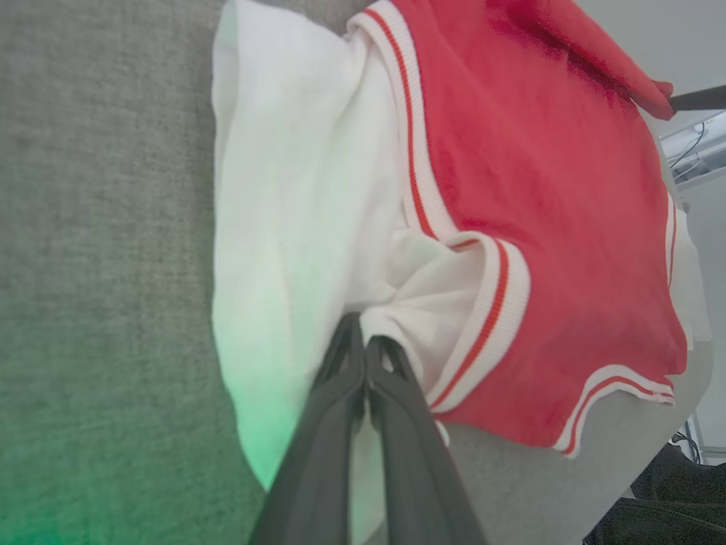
Measured point to point, the surface at 146,379 and the surface at 168,127 are 59 mm apart.
The distance of the surface at 141,294 from the surface at 29,490 is about 41 mm.
The vector from the surface at 13,189 to the surface at 150,23 has a length of 53 mm.
The distance between the camera and the surface at 168,127 comes out to 91 mm.
